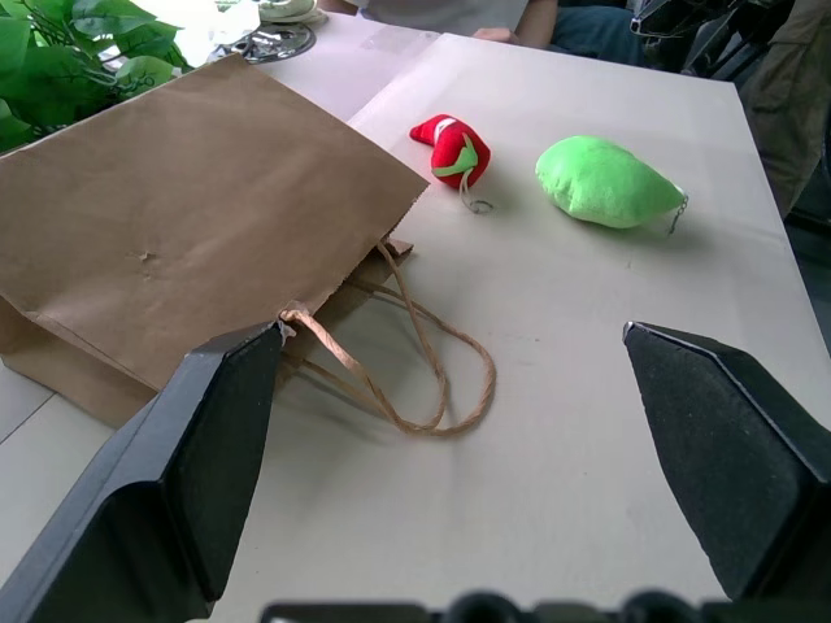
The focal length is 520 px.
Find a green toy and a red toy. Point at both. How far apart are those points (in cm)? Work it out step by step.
Green toy: at (604, 181), depth ≈ 35.5 cm
Red toy: at (452, 147), depth ≈ 38.6 cm
Difference in the image plane ≈ 10.8 cm
Depth difference = 38.6 - 35.5 = 3.1 cm
Total distance = sqrt(difference in the image plane^2 + depth difference^2) = sqrt(10.8^2 + 3.1^2) = 11.2 cm
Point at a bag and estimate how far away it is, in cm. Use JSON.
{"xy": [182, 247], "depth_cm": 24.5}
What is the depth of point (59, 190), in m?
0.234
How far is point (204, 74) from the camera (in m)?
0.311
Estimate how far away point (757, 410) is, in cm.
6.8
